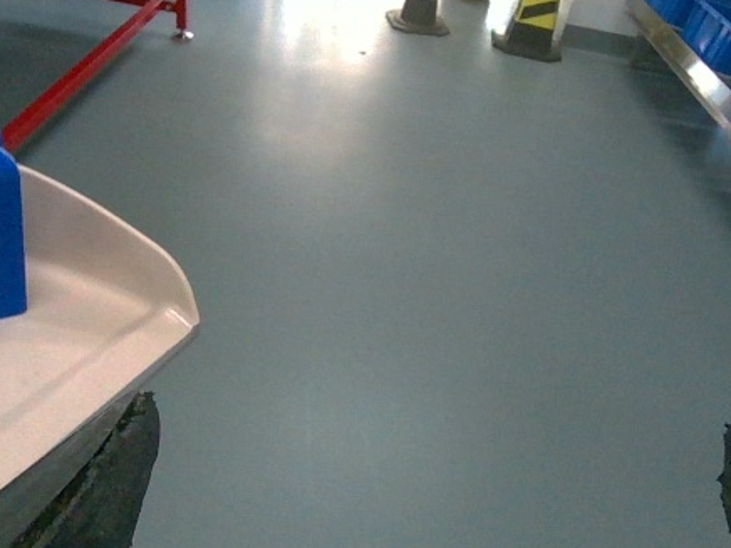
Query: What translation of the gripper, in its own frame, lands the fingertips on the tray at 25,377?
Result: Left by 6.2 inches; down by 5.1 inches; forward by 5.2 inches
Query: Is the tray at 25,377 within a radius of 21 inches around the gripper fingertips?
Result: Yes
